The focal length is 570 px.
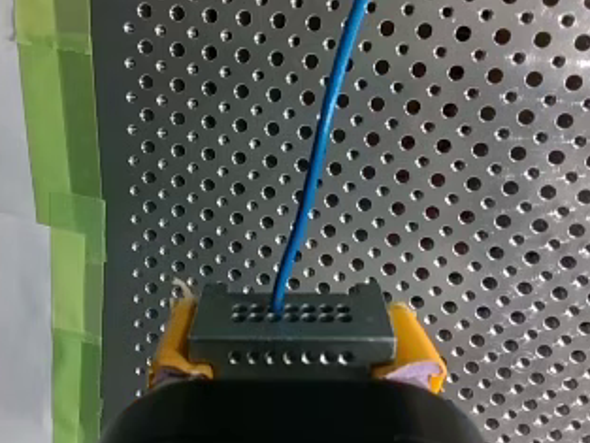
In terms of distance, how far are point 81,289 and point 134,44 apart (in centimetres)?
17.7

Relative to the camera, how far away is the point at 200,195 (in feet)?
1.198

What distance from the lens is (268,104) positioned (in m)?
0.339

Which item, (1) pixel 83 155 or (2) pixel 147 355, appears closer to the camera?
(1) pixel 83 155

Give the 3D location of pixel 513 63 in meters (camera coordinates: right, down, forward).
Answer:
(0.116, -0.084, 0.308)

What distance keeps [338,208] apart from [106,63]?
0.167 m

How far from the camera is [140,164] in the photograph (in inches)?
14.42

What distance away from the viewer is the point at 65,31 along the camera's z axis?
34.7cm

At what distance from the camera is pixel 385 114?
328 mm

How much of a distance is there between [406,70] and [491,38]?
4.6 cm

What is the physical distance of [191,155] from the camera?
0.358 metres

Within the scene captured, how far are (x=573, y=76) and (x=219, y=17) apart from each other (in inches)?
7.68

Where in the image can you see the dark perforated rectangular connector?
(293,325)

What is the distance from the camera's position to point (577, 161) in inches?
12.51

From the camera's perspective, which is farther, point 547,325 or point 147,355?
point 147,355

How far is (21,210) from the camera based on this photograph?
0.396m

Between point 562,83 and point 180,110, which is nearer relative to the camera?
point 562,83

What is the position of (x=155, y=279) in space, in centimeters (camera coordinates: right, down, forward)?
(-9.7, 4.1, 39.2)
